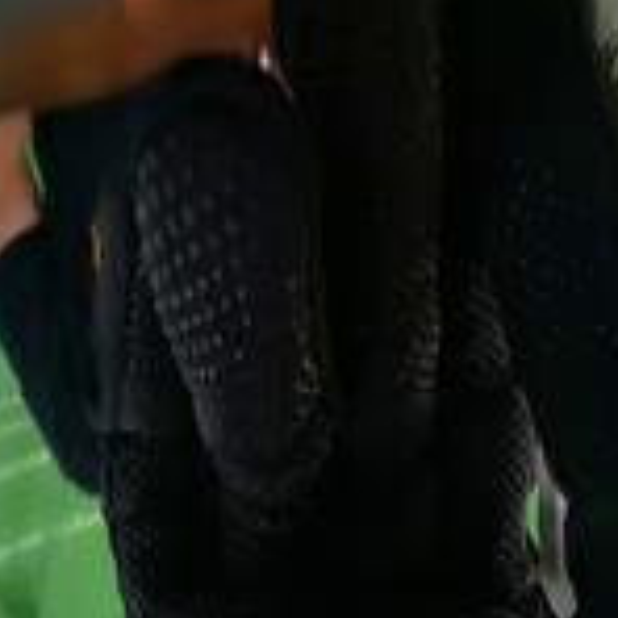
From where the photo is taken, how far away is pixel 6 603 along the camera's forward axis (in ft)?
4.166

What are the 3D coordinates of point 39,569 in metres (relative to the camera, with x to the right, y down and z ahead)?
(-0.723, 0.396, 1.288)

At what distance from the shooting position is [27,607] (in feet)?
4.215

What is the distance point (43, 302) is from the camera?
64.6cm

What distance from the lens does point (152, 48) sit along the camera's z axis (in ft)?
1.064

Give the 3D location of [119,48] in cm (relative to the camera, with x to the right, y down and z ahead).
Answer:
(-12.2, -9.5, 31.0)

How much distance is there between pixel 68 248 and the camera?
2.150 ft

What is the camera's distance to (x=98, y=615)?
1333 mm

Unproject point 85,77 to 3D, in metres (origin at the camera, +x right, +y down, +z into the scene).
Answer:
(-0.156, -0.091, 0.338)

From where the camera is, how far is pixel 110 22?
0.272 m

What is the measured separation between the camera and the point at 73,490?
4.272 ft

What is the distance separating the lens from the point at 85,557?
131.9 centimetres

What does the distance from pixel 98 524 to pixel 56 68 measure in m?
1.173
